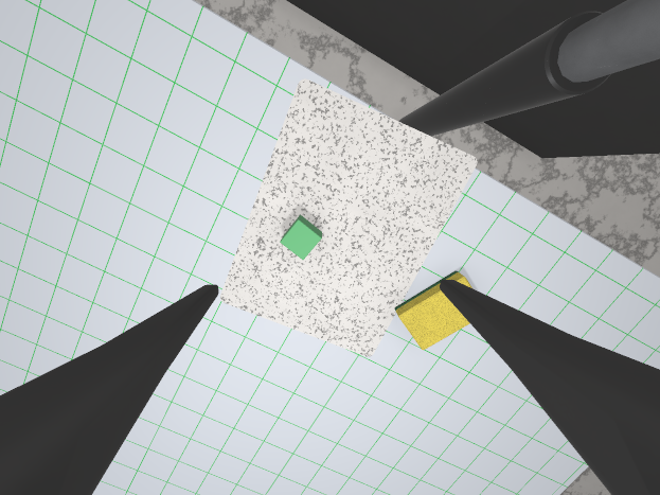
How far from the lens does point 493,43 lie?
23.62 inches

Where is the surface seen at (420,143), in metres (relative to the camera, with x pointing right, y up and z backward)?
(0.121, 0.143, -0.371)

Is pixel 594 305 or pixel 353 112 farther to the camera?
pixel 594 305

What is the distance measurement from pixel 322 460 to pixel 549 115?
99.3 cm

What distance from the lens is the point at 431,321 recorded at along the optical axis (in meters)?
0.420

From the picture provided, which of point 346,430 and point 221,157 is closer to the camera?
point 221,157

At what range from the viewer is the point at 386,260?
0.418m

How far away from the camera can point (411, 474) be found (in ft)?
1.784

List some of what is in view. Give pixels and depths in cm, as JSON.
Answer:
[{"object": "sponge", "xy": [432, 314], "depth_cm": 41.7}, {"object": "block", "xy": [301, 237], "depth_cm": 36.1}]

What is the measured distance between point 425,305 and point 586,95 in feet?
2.082

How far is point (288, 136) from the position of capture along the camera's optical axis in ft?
1.183

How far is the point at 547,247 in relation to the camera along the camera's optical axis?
42.3cm

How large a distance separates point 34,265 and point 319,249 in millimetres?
439

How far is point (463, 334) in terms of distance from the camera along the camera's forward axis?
0.461m

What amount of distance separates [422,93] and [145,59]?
88.4 cm

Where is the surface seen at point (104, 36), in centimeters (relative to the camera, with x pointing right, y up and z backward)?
(-28.6, 26.8, -31.6)

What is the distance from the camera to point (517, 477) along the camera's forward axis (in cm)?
55.4

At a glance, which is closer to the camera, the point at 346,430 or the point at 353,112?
the point at 353,112
